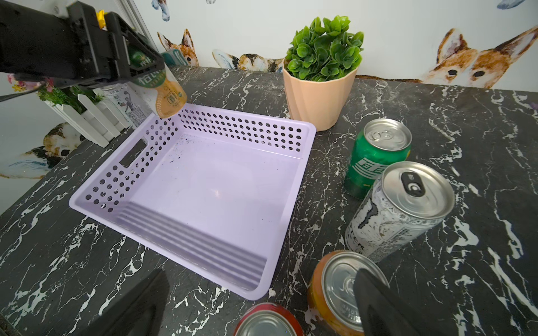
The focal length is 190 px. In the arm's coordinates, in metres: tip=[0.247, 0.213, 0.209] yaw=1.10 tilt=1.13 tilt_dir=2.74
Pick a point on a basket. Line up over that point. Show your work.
Basket: at (195, 188)
Spot straight below the gripper: (283, 308)
Gap right in the image ~ -0.165 m
Gap up in the image ~ 0.188 m
Image right, in the arm's axes = (cos(yaw), sin(yaw)) = (cos(1.10), sin(1.10)) = (0.454, 0.891)
Image up, in the arm's axes = (-sin(yaw), cos(yaw)) = (-0.891, 0.454)
Move = gap right * image right + gap up * image up = -0.165 * (0.454, 0.891) + 0.188 * (-0.891, 0.454) = (-0.242, -0.062) m
Target = tip + move = (0.247, 0.213) + (-0.242, -0.062) = (0.005, 0.151) m
Distance to move = sqrt((-0.242)**2 + (-0.062)**2) = 0.250 m
Lined up to begin with (within 0.02 m)? 0.250 >= 0.02, so no
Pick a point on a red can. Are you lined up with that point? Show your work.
Red can: at (268, 319)
Spot straight below the gripper: (283, 308)
Gap right in the image ~ -0.008 m
Gap up in the image ~ -0.014 m
Image right, in the arm's axes = (cos(yaw), sin(yaw)) = (cos(1.10), sin(1.10)) = (0.454, 0.891)
Image up, in the arm's axes = (-sin(yaw), cos(yaw)) = (-0.891, 0.454)
Move = gap right * image right + gap up * image up = -0.008 * (0.454, 0.891) + (-0.014) * (-0.891, 0.454) = (0.009, -0.013) m
Target = tip + move = (0.247, 0.213) + (0.009, -0.013) = (0.256, 0.200) m
Distance to move = sqrt(0.009**2 + (-0.013)**2) = 0.016 m
Lined up (within 0.02 m)? 0.016 < 0.02, so yes
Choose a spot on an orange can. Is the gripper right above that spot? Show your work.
Orange can: at (331, 296)
Spot straight below the gripper: (283, 308)
Gap right in the image ~ 0.046 m
Gap up in the image ~ 0.000 m
Image right, in the arm's axes = (cos(yaw), sin(yaw)) = (cos(1.10), sin(1.10)) = (0.454, 0.891)
Image up, in the arm's axes = (-sin(yaw), cos(yaw)) = (-0.891, 0.454)
Move = gap right * image right + gap up * image up = 0.046 * (0.454, 0.891) + 0.000 * (-0.891, 0.454) = (0.021, 0.041) m
Target = tip + move = (0.247, 0.213) + (0.021, 0.041) = (0.268, 0.254) m
Distance to move = sqrt(0.021**2 + 0.041**2) = 0.046 m
Lined up (within 0.02 m)? 0.046 >= 0.02, so no
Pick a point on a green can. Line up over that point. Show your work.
Green can: at (382, 147)
Spot straight below the gripper: (283, 308)
Gap right in the image ~ 0.138 m
Gap up in the image ~ 0.146 m
Image right, in the arm's axes = (cos(yaw), sin(yaw)) = (cos(1.10), sin(1.10)) = (0.454, 0.891)
Image up, in the arm's axes = (-sin(yaw), cos(yaw)) = (-0.891, 0.454)
Move = gap right * image right + gap up * image up = 0.138 * (0.454, 0.891) + 0.146 * (-0.891, 0.454) = (-0.067, 0.189) m
Target = tip + move = (0.247, 0.213) + (-0.067, 0.189) = (0.180, 0.402) m
Distance to move = sqrt((-0.067)**2 + 0.189**2) = 0.201 m
Lined up to begin with (within 0.02 m)? 0.201 >= 0.02, so no
